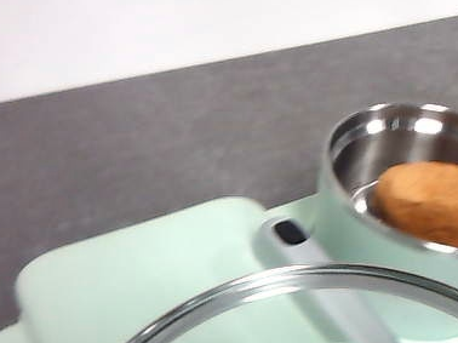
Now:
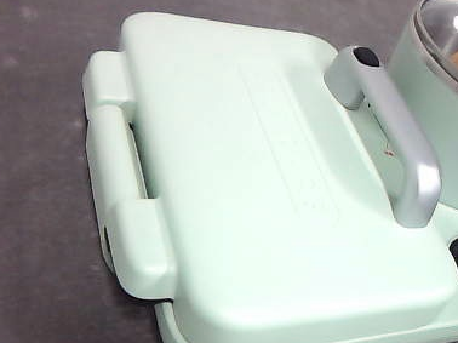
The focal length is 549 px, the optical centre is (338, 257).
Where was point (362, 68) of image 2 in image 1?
[289, 249]
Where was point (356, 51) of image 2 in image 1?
[279, 228]
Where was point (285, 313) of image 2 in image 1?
out of view
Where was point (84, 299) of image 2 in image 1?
out of view
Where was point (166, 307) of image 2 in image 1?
out of view
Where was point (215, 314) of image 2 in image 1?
out of view
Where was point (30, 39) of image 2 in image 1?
out of view
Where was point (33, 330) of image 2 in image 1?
out of view
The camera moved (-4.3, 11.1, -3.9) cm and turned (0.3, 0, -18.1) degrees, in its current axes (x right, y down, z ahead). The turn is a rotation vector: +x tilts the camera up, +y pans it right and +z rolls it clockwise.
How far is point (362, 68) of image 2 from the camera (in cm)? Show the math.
In image 1: (289, 249)
Lens distortion: small
Corrected for the turn = (289, 249) rotated by (-0.3, 0, 18.1) degrees = (293, 237)
Shift in y = 237 - 68 = 169 px
Pixels from centre = 237 - 257 = -20 px
Depth = (focal length * move down - pixels from centre * move ahead) / shift = (549 * 11.1 - (-20) * (-3.9)) / 169 = (6093.9 - 78) / 169 = 6015.9 / 169 = 35.6 cm
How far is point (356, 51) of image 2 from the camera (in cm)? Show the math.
In image 1: (279, 228)
Lens distortion: small
Corrected for the turn = (279, 228) rotated by (-0.3, 0, 18.1) degrees = (290, 214)
Shift in y = 214 - 51 = 163 px
Pixels from centre = 214 - 257 = -43 px
Depth = (focal length * move down - pixels from centre * move ahead) / shift = (549 * 11.1 - (-43) * (-3.9)) / 163 = (6093.9 - 167.7) / 163 = 5926.2 / 163 = 36.4 cm
